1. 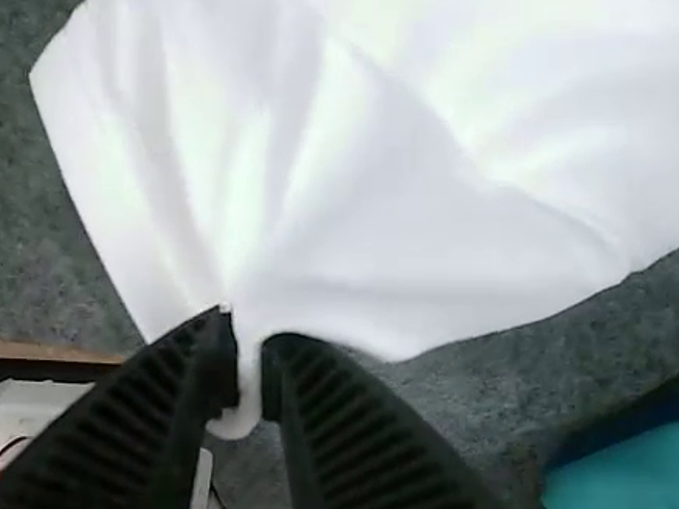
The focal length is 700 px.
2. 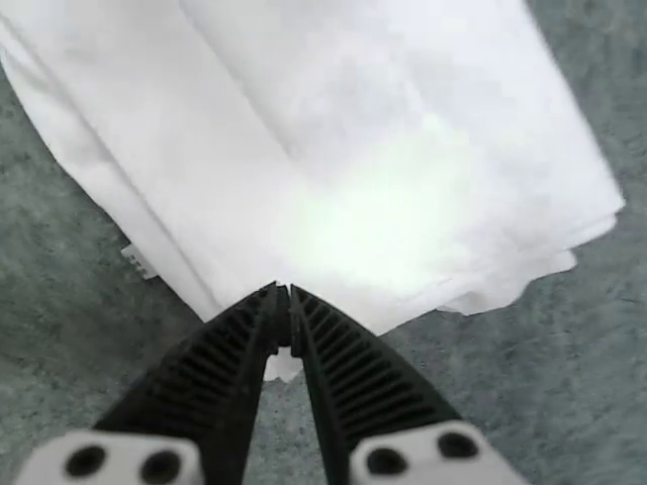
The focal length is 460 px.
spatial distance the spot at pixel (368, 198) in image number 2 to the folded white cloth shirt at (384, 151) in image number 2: 0.018 m
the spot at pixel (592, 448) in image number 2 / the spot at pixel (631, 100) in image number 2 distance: 0.164 m
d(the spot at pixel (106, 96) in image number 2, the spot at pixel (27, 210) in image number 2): 0.055 m
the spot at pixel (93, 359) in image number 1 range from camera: 0.246 m
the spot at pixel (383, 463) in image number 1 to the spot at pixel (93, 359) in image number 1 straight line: 0.177 m
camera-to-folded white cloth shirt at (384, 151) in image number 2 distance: 0.167 m
